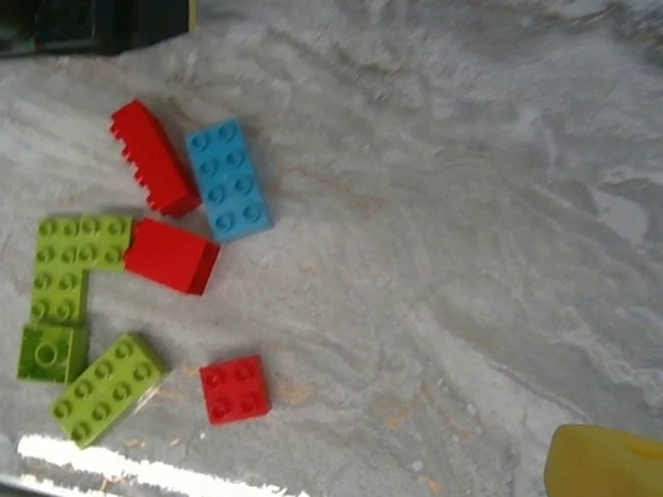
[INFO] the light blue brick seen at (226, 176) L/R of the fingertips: left
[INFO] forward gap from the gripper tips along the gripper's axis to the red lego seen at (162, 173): 22.8 cm
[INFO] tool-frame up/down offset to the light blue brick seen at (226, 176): 2.9 cm down
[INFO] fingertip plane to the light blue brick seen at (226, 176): 23.3 cm
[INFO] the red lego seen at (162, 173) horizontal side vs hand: left
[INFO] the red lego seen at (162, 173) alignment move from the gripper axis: 5.5 cm left and 2.6 cm down
